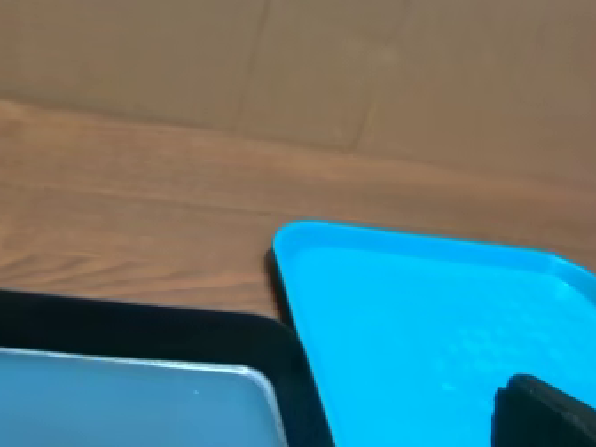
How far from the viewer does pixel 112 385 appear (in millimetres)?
292

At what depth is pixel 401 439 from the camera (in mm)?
332

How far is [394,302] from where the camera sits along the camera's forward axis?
1.446 ft

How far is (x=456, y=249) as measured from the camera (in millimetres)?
519

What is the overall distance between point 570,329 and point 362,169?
258 millimetres

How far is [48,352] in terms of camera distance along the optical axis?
293 millimetres

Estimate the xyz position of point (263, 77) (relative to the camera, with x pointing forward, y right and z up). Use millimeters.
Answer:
(611, -38, 157)

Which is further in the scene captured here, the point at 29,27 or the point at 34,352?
the point at 29,27

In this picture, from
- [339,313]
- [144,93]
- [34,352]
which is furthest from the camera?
[144,93]

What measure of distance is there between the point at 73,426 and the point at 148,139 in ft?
1.140

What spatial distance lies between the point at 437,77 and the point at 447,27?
0.055 metres

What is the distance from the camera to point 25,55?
20.98 inches

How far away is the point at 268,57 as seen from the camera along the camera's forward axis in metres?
0.602

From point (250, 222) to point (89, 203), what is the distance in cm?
13.3

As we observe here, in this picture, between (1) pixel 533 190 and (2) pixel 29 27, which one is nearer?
(2) pixel 29 27

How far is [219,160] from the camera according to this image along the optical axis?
0.565 m

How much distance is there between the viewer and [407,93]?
66.7cm

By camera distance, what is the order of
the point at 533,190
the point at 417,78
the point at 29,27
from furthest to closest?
the point at 533,190, the point at 417,78, the point at 29,27

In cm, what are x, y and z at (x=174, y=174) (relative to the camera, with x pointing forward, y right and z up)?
(51.4, -11.3, 4.4)

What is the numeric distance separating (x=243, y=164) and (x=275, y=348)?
0.941 feet

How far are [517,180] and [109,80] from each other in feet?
1.665

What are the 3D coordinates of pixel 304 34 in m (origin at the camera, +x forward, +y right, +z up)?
(0.599, 0.005, 0.197)

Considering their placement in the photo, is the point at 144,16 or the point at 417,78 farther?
the point at 417,78
